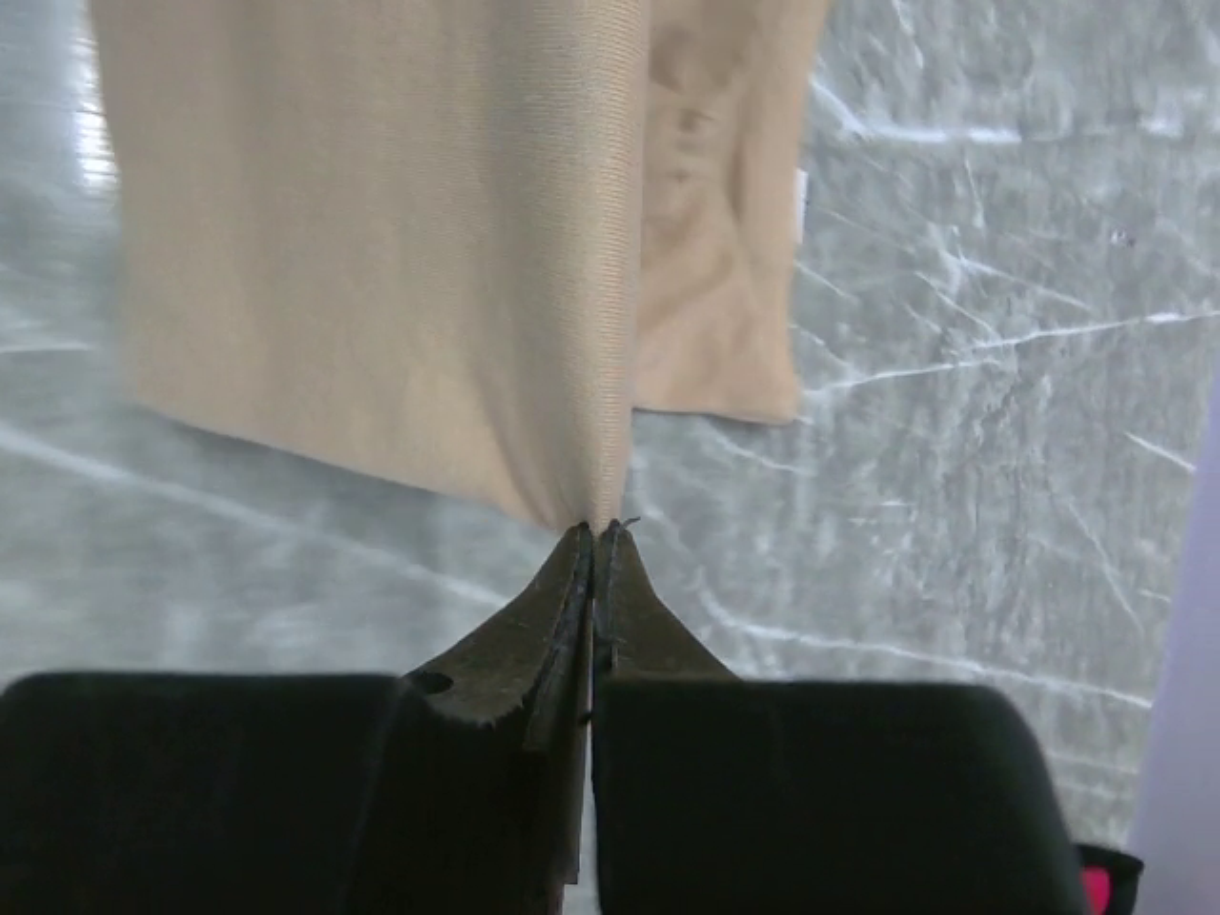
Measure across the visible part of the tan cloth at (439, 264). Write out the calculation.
Physical size ≈ 25.2 cm
Endpoints: (128, 264), (790, 264)
Size in pixels = 790 − 128 = 662 px
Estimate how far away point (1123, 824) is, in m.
0.47
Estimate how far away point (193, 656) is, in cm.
27.7
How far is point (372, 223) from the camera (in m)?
0.23
